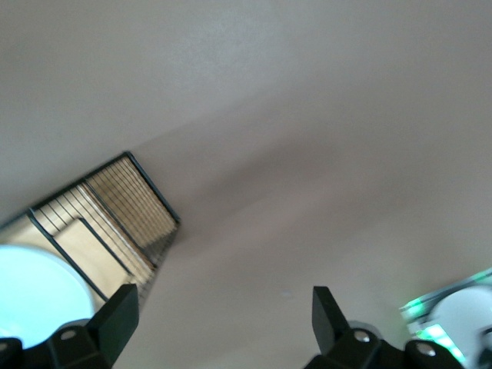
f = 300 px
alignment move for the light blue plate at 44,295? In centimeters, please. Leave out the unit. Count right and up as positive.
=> [-26.0, -11.4]
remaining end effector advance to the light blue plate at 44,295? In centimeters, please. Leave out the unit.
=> 22.3
